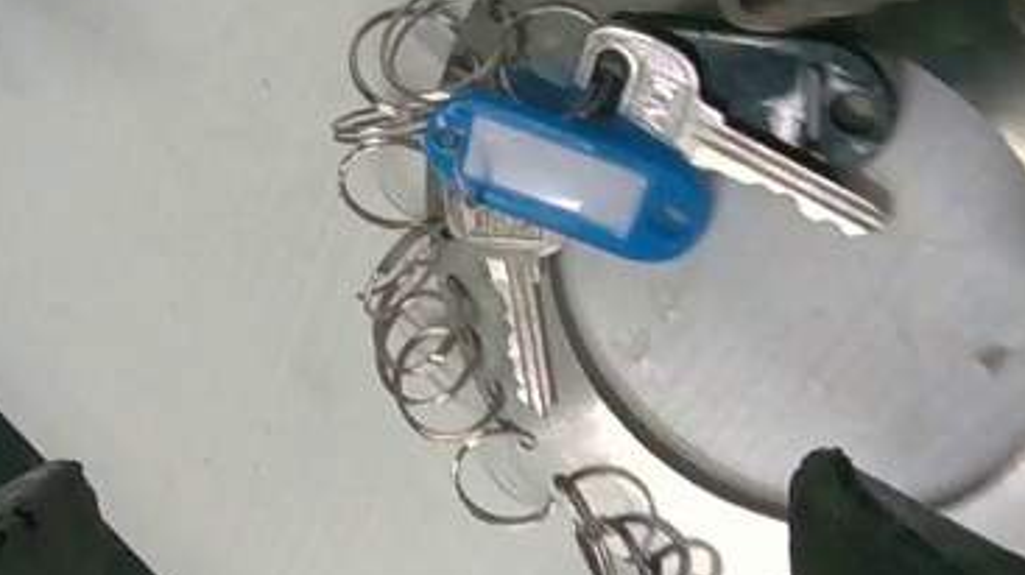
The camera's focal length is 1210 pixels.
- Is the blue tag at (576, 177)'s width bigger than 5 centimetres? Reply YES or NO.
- NO
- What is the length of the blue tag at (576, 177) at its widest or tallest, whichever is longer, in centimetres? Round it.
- 5 centimetres
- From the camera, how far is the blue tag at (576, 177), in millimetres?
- 198 millimetres
